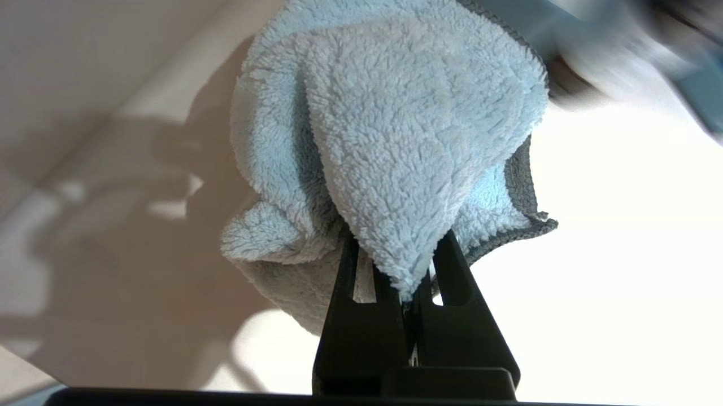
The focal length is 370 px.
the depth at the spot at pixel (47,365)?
0.200m.

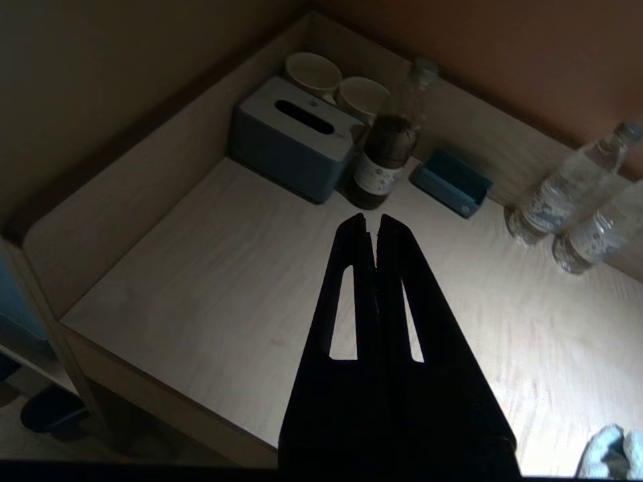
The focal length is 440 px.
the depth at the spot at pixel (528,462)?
0.492m.

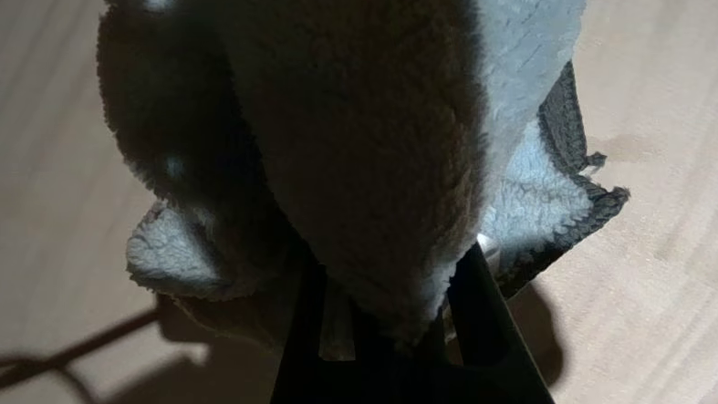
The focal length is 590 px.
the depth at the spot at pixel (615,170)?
0.220m.

